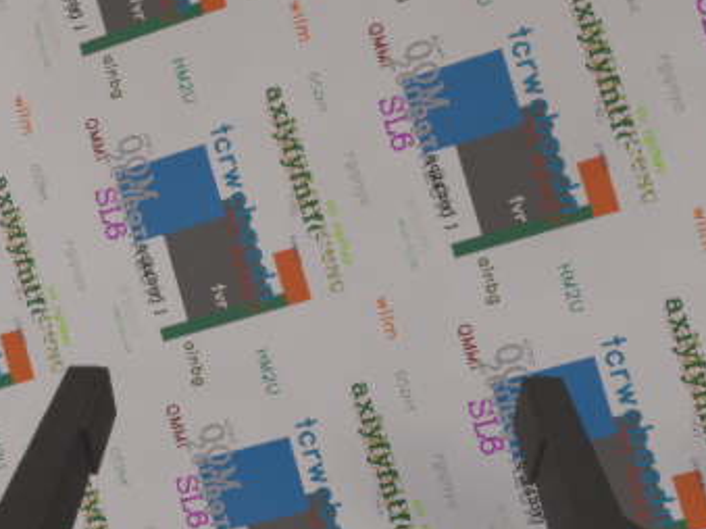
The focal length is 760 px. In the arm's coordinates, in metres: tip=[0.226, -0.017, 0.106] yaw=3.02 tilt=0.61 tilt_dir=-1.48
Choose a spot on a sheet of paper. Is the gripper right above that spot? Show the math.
Sheet of paper: pixel (332, 223)
Where the gripper would land, going straight down: (336, 367)
Gap right in the picture ≈ -0.002 m
Gap up in the picture ≈ 0.031 m
Picture right, in the arm's axes = (cos(yaw), sin(yaw)) = (cos(3.02), sin(3.02)) = (-0.993, 0.121)
Picture up, in the arm's axes = (-sin(yaw), cos(yaw)) = (-0.121, -0.993)
Move = gap right * picture right + gap up * picture up = -0.002 * (-0.993, 0.121) + 0.031 * (-0.121, -0.993) = (-0.002, -0.031) m
Goal = tip + move = (0.226, -0.017) + (-0.002, -0.031) = (0.224, -0.048) m
Length of the move = sqrt((-0.002)^2 + (-0.031)^2) = 0.031 m
Lined up (within 0.02 m)? 0.031 >= 0.02, so no
